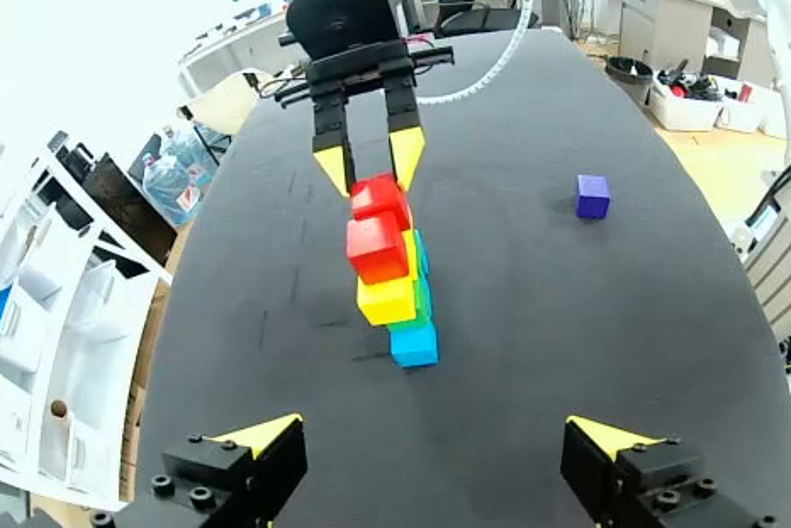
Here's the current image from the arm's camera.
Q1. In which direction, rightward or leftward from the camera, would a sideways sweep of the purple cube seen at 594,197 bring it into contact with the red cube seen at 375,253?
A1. leftward

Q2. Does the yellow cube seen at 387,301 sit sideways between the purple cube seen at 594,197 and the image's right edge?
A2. no

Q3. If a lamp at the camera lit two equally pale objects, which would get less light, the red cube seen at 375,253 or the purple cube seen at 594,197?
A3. the purple cube

